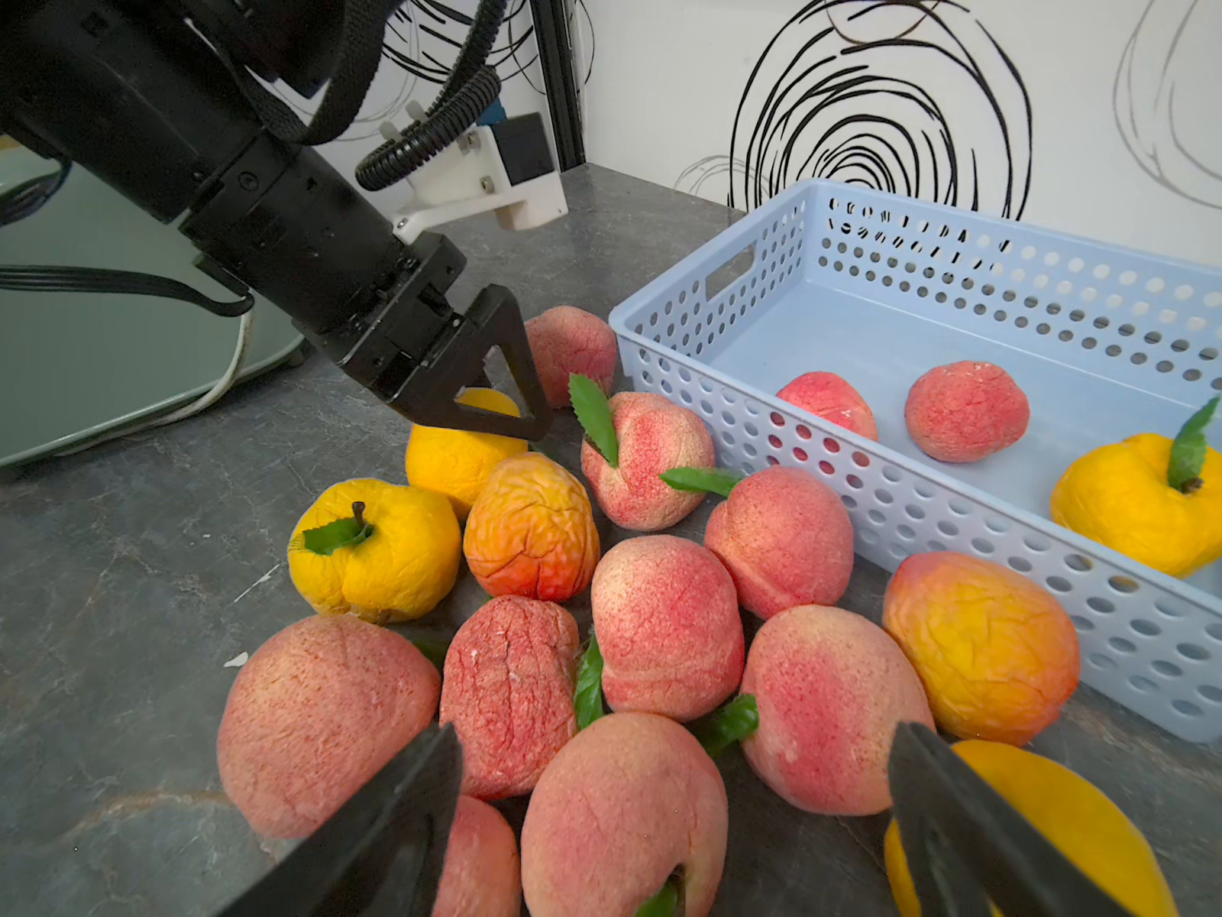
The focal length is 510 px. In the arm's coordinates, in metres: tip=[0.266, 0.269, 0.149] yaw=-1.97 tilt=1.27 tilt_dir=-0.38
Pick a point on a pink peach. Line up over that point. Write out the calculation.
Pink peach: at (622, 808)
Spot straight below the gripper: (696, 855)
Gap right in the picture ≈ -0.021 m
Gap up in the picture ≈ 0.009 m
Picture right, in the arm's axes = (cos(yaw), sin(yaw)) = (cos(-1.97), sin(-1.97)) = (-0.389, -0.921)
Picture up, in the arm's axes = (-sin(yaw), cos(yaw)) = (0.921, -0.389)
Move = gap right × picture right + gap up × picture up = -0.021 × (-0.389, -0.921) + 0.009 × (0.921, -0.389) = (0.016, 0.016) m
Goal = tip + move = (0.266, 0.269) + (0.016, 0.016) = (0.282, 0.285) m
Distance to move = √(0.016² + 0.016²) = 0.023 m
Lined up before the move (within 0.02 m)? 0.023 ≥ 0.02, so no
